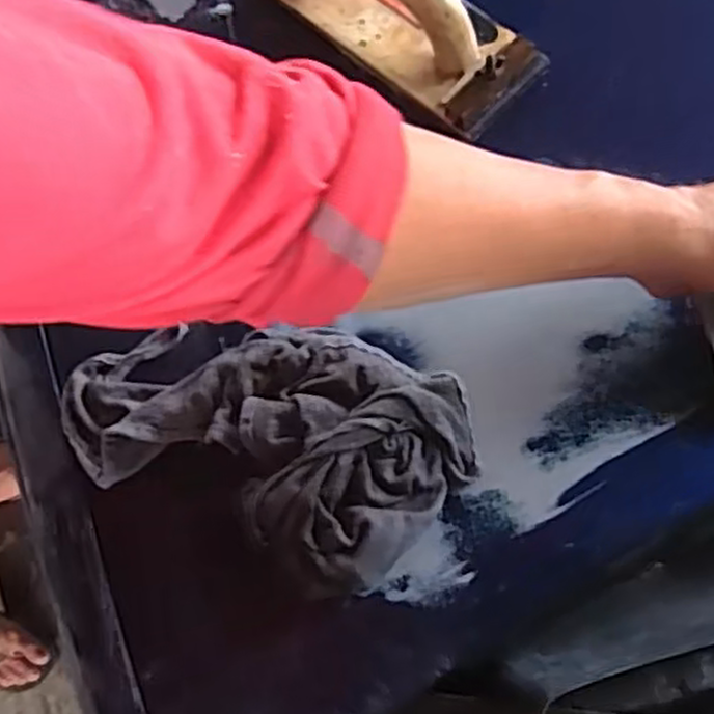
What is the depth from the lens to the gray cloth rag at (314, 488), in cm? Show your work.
Opposite edges: (88, 358), (427, 529)
Real size across the line of sight ≈ 23.0 cm
Size in the image = √((427 − 88)² + (529 − 358)²) = 380 px
Focal length ≈ 800 px
Depth = focal length × real size ÷ size in the image = 800 × 23.0 ÷ 380 = 48.4 cm
